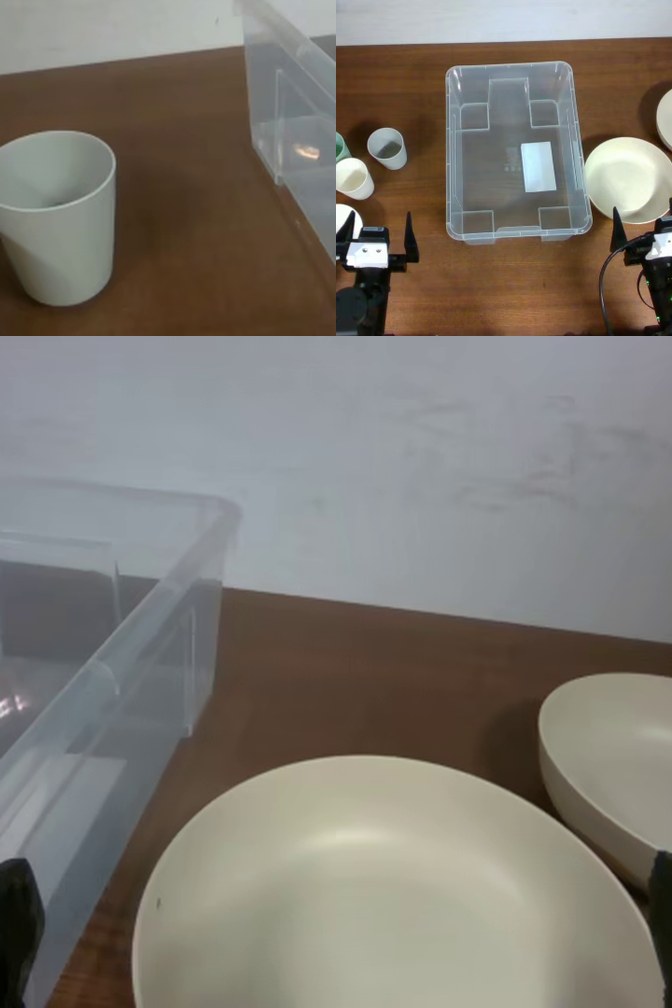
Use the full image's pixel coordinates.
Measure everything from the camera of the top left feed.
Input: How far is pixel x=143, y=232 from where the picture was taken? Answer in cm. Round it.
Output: 37 cm
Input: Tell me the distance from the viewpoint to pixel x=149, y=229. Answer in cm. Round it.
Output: 37 cm
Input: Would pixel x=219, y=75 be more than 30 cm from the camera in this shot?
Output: yes
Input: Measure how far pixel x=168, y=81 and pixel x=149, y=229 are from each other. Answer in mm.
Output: 233 mm
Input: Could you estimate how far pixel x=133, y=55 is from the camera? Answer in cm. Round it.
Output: 62 cm
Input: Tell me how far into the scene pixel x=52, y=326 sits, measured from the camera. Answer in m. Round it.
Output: 0.31 m
